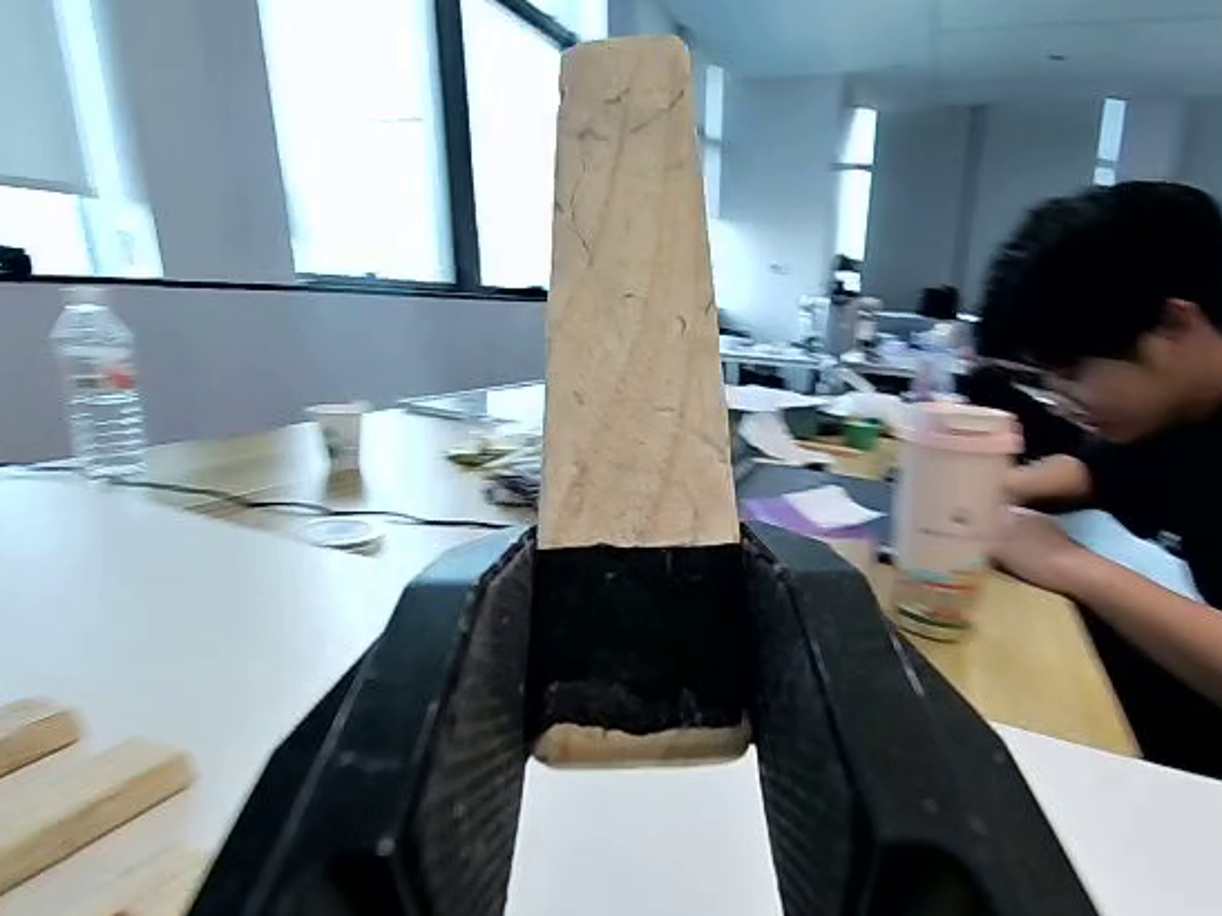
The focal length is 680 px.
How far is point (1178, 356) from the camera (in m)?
0.68
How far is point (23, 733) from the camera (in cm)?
35.9
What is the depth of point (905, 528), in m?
0.58
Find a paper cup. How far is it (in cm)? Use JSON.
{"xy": [952, 548], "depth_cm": 56.2}
